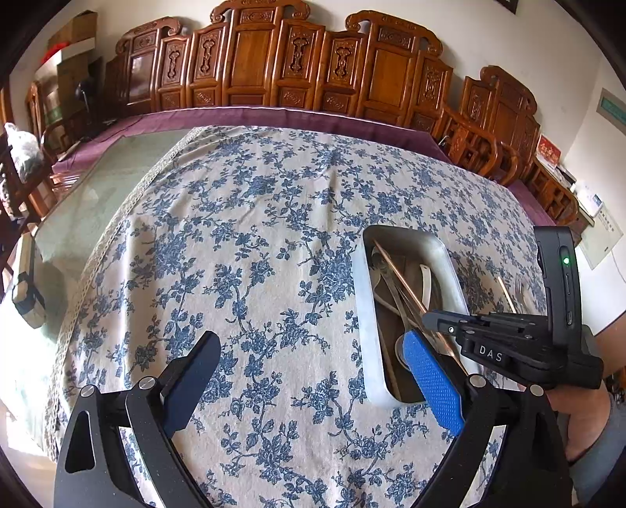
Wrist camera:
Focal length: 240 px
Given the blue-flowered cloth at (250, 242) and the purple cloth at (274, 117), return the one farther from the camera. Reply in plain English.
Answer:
Of the blue-flowered cloth at (250, 242) and the purple cloth at (274, 117), the one sitting further away is the purple cloth.
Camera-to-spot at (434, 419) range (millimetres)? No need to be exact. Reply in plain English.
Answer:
From where the picture was taken, the spot at (434, 419) is about 202 millimeters away.
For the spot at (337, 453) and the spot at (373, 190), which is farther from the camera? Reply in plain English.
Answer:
Out of the spot at (337, 453) and the spot at (373, 190), the one further from the camera is the spot at (373, 190).
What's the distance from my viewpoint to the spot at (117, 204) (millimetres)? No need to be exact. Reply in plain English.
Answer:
The distance between the lens and the spot at (117, 204) is 331 millimeters.
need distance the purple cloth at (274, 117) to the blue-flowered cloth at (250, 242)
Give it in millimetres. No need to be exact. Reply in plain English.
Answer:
From the purple cloth at (274, 117) to the blue-flowered cloth at (250, 242) it is 851 millimeters.
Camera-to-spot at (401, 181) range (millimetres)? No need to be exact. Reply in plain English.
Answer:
As far as I can tell, the spot at (401, 181) is 475 millimeters from the camera.
